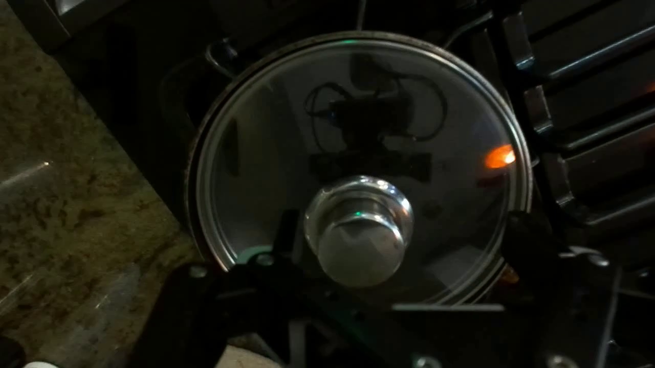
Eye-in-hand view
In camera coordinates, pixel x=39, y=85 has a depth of 30cm.
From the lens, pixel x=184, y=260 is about 36cm away.
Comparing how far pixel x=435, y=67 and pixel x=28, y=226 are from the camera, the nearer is pixel x=435, y=67.
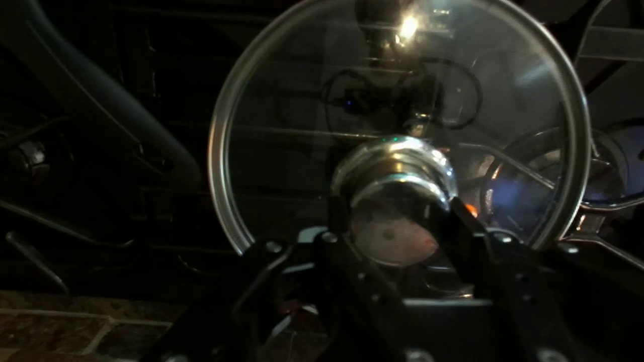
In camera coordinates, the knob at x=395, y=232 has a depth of 16cm.
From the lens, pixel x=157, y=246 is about 28cm away.
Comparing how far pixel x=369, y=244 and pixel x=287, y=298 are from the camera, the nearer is pixel x=287, y=298.
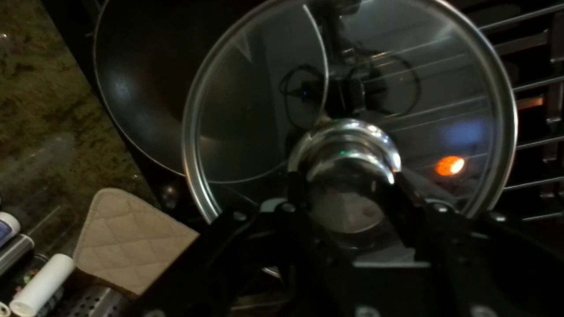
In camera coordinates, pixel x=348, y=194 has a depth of 15cm.
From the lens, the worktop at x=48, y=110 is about 42cm away.
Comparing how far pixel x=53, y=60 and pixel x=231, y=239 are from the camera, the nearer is pixel x=231, y=239.
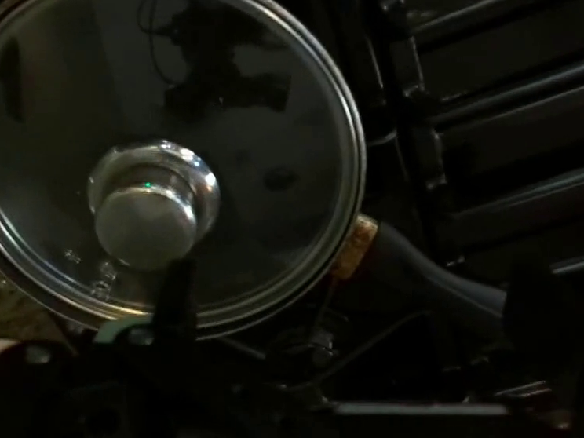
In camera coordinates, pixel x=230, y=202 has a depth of 28cm.
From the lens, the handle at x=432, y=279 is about 31cm away.
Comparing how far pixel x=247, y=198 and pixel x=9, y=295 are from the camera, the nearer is pixel x=247, y=198.
